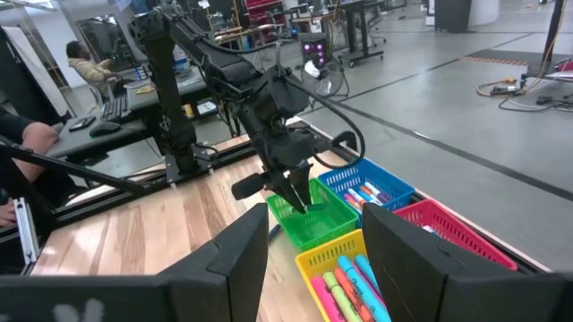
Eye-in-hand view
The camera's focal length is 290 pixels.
> Left/right offset of the blue marker @ (x=359, y=281) with respect to the end effector? Roughly is fine.
Right by 8cm.
> Estimate how much forward motion is left before the fingertips draw even with the blue marker @ (x=359, y=281). Roughly is fine.
21cm.
> Along the tool's up/down axis, how far is the blue marker @ (x=359, y=281) from the gripper's pointing line? Roughly is fine.
Down by 23cm.
